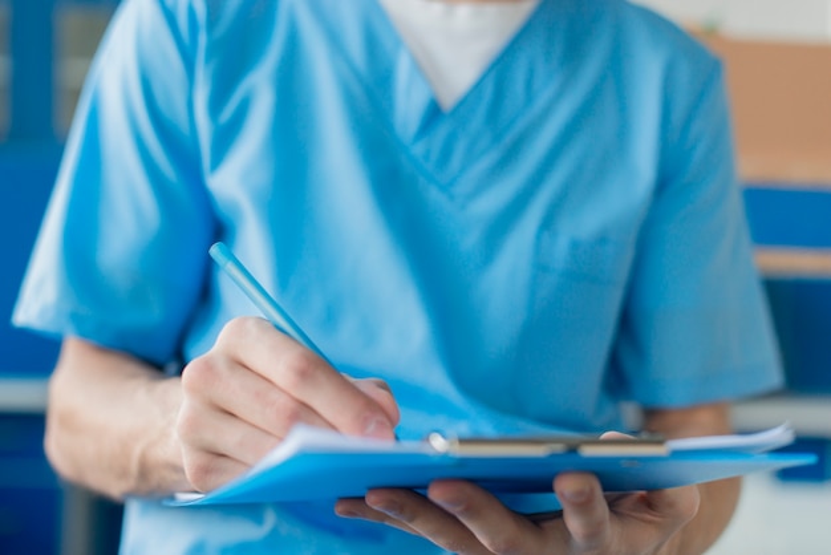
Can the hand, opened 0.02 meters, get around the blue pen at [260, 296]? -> Yes.
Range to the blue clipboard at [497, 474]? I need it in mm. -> Roughly 854 millimeters.
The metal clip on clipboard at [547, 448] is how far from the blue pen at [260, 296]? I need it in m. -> Roughly 0.195 meters.
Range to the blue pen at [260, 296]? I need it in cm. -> Roughly 91.8 centimeters.
